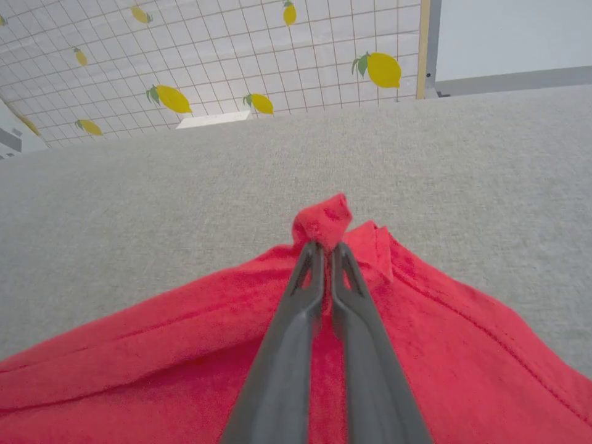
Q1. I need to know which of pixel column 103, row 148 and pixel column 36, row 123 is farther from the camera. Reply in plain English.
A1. Pixel column 36, row 123 sits farther back.

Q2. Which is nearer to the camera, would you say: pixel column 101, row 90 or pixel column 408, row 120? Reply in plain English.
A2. Should be pixel column 408, row 120.

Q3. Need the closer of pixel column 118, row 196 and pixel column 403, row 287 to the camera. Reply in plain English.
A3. The closer one is pixel column 403, row 287.

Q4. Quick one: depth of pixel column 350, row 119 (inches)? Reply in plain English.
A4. The camera is 11.6 in from pixel column 350, row 119.

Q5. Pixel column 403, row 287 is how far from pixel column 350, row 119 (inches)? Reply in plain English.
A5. ~7.8 in

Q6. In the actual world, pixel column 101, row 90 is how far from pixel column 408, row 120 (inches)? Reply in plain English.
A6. It's about 38.5 in.

